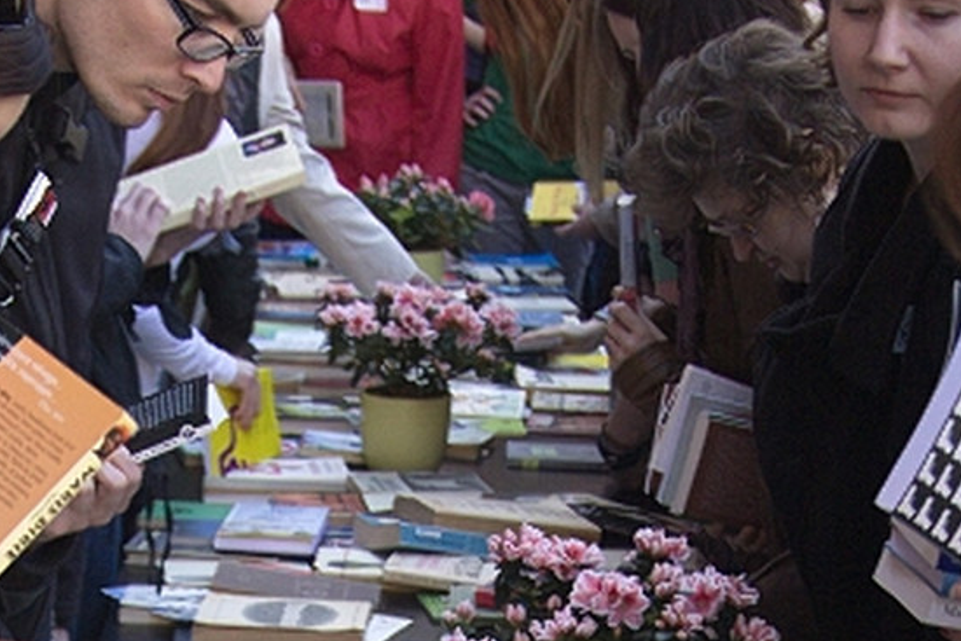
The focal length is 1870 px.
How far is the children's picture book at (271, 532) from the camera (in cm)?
324.2
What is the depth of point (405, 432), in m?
3.656
